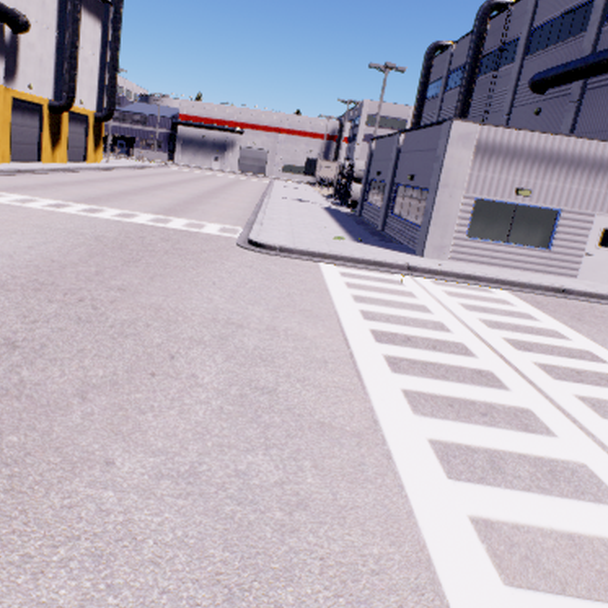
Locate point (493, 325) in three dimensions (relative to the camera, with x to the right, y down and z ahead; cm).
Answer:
(425, 44, 1260)

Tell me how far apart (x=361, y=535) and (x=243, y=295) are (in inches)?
290

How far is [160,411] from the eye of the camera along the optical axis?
590cm

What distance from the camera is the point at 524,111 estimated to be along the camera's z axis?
32239 millimetres

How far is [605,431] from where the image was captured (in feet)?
25.5

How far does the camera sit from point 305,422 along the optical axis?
6.31 metres

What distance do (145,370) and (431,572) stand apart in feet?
13.7

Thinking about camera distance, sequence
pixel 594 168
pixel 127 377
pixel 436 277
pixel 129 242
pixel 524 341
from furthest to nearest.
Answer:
pixel 594 168, pixel 436 277, pixel 129 242, pixel 524 341, pixel 127 377

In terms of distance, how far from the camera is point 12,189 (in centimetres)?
2256

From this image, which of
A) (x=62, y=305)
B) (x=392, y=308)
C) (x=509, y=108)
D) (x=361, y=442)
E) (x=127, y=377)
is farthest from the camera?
(x=509, y=108)

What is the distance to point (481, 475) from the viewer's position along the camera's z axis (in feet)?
19.5

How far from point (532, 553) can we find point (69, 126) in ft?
160

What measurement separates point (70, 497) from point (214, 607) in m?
1.56

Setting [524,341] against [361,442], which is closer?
[361,442]

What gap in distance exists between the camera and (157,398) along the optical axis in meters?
6.17

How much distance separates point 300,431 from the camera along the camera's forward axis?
6.10 m

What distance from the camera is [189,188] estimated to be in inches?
1557

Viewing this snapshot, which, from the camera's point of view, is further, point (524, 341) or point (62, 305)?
point (524, 341)

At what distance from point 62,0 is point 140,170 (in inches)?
749

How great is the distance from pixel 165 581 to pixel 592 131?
1082 inches

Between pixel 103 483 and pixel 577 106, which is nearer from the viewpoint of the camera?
pixel 103 483

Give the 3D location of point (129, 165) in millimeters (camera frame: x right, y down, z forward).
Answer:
(-19645, -15578, 55766)

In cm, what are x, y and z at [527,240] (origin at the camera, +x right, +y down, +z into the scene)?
(804, -240, 2013)
